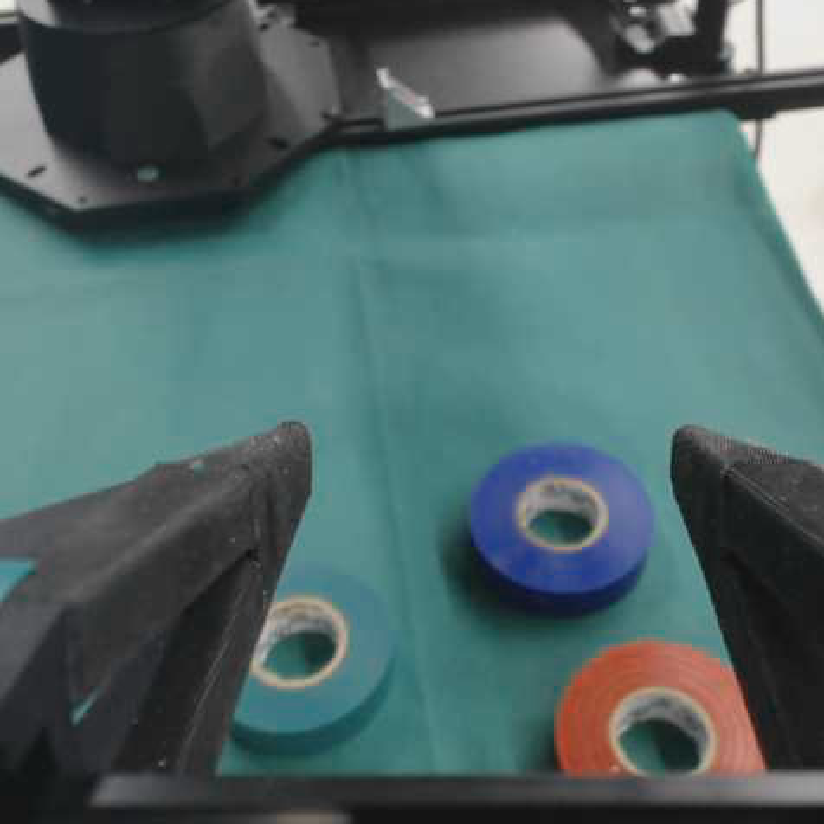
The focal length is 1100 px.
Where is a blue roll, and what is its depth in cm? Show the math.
Position in the image: (558, 577)
Endpoints: (471, 529), (651, 529)
Apparent size = 651 − 471 = 180 px
True size ≈ 7.5 cm
Depth = focal length × true size ÷ apparent size = 1100 × 7.5 ÷ 180 = 45.8 cm
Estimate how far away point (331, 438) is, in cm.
51.4
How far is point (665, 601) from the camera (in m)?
0.455
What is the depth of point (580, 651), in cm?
43.8
